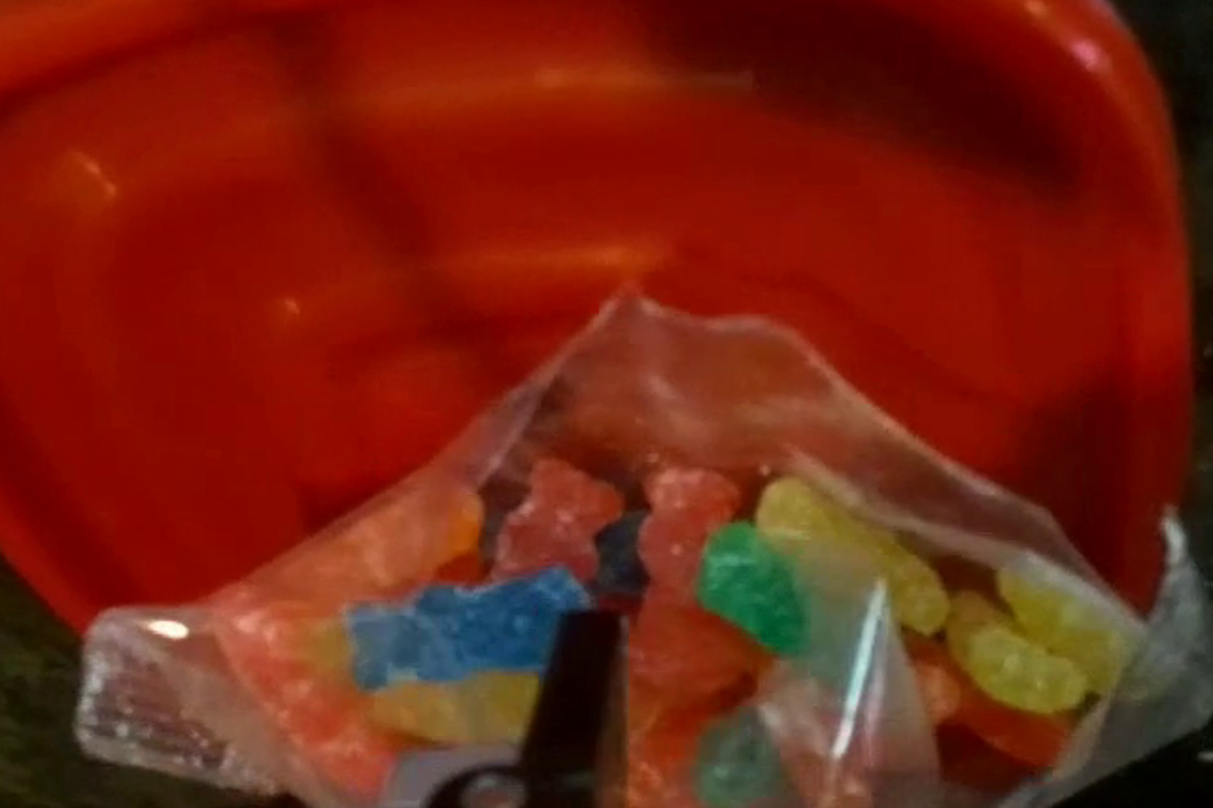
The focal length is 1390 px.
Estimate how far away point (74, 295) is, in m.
0.164
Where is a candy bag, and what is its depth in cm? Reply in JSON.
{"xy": [1000, 705], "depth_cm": 18.3}
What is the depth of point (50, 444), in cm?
17.9
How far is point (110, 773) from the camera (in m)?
0.277
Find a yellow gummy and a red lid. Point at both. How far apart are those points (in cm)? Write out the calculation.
Yellow gummy: at (800, 516), depth ≈ 17.6 cm
Red lid: at (271, 157), depth ≈ 15.3 cm
Difference across the image ≈ 7.2 cm
Depth difference = 17.6 - 15.3 = 2.3 cm
Distance = √(difference across the image² + depth difference²) = √(7.2² + 2.3²) = 7.6 cm
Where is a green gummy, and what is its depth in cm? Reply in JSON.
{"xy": [749, 582], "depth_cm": 17.6}
